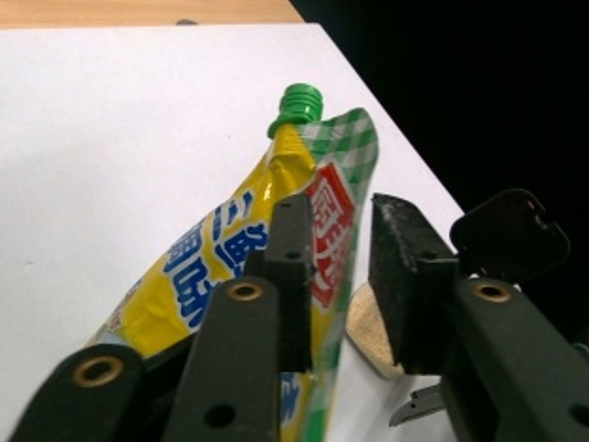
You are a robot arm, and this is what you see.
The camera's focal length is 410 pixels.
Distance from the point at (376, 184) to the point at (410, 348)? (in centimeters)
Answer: 42.9 centimeters
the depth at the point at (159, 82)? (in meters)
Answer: 0.359 meters
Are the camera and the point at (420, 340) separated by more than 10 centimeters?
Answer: No
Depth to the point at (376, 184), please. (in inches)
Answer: 19.6 inches
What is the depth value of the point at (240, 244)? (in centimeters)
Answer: 14.7 centimeters
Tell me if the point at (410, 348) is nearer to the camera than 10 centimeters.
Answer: Yes
